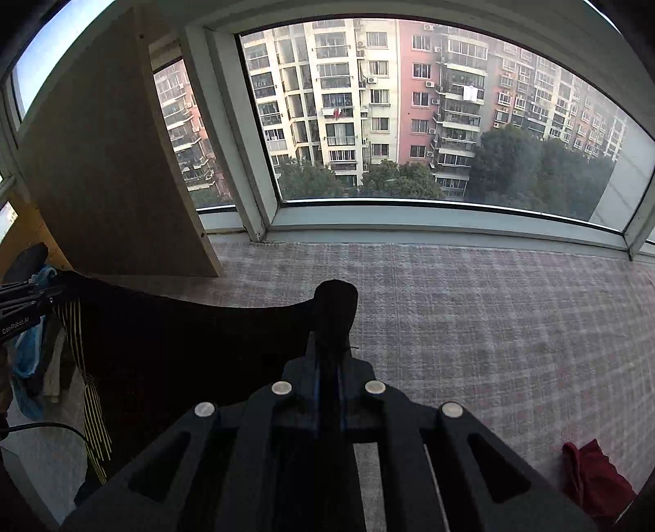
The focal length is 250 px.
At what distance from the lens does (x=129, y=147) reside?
0.695 ft

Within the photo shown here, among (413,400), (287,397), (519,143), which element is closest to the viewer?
(287,397)

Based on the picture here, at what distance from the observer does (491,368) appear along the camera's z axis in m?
0.22

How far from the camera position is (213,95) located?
0.723 ft

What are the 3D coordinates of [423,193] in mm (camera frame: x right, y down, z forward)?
(153, -128, 373)

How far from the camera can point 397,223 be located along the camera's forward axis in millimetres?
363

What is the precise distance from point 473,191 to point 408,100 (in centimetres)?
18.5

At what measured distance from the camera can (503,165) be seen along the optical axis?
30.1cm

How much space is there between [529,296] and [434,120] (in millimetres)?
275

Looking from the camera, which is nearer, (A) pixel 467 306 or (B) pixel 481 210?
(A) pixel 467 306

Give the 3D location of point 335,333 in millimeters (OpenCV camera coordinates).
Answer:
(3, 28, 113)

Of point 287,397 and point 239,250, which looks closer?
point 287,397

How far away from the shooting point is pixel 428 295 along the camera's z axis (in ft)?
0.96

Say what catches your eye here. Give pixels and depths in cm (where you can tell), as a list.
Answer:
- black garment (184, 348)
- checked mat (491, 318): 26.0 cm
- red garment (594, 479)

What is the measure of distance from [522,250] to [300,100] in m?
0.40

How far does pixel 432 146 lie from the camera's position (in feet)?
1.01

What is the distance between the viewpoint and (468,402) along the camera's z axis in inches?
8.15

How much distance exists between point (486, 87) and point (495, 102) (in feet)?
0.09
